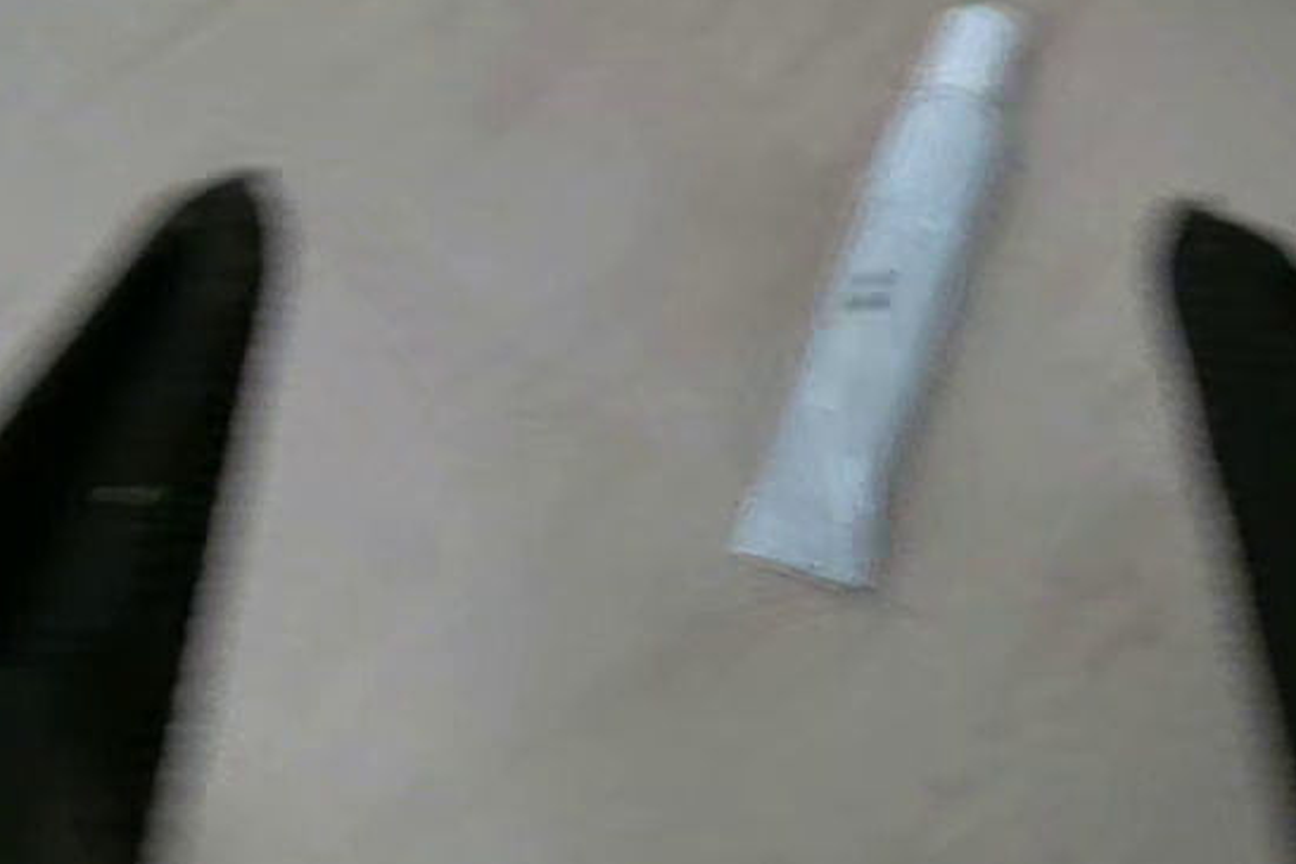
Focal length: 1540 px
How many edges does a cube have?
Twelve edges
What width must the gripper clear to close on the tube at (886, 295)?
About 16 mm.
What's the overall length of the tube at (886, 295)?
About 74 mm.
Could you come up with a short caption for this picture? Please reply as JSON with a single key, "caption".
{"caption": "A small white tube lying on a plain surface between two dark gripper fingers"}
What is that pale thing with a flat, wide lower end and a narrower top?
It is a small whitish squeeze-style tube with a white cap.
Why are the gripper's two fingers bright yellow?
They aren't yellow; they're black.
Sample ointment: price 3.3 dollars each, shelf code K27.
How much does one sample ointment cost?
One sample ointment costs 3.3 dollars.
